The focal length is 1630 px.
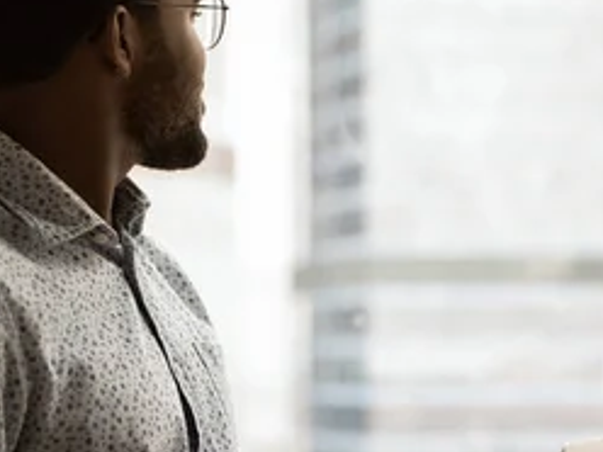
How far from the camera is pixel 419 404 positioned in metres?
2.42

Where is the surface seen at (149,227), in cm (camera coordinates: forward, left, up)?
(239, 22, 0)

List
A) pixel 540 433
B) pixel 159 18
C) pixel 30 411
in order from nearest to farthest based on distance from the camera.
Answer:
pixel 30 411 < pixel 159 18 < pixel 540 433

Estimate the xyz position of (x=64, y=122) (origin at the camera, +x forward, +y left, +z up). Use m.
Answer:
(1.55, 0.22, 0.10)

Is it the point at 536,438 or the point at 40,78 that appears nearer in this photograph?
the point at 40,78

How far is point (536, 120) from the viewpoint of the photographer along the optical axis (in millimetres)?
2422

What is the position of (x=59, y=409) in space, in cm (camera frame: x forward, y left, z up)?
(135, 20, -15)

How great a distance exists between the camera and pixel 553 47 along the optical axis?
2427 millimetres

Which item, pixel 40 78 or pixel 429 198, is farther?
pixel 429 198

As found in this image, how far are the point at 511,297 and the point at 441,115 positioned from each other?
292 mm

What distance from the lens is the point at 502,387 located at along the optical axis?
7.90ft

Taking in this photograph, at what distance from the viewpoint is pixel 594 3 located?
2.42m

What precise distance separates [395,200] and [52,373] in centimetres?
117

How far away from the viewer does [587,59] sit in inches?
95.3

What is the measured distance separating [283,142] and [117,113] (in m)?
0.95

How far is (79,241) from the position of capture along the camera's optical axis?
1524 millimetres

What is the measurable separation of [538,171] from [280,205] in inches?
15.7

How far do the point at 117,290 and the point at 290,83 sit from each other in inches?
40.7

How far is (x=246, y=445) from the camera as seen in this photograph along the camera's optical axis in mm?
2468

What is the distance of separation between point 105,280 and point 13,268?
0.48 feet

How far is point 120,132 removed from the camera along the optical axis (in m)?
1.58

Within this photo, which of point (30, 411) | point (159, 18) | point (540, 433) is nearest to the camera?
point (30, 411)

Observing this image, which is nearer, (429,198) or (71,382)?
(71,382)
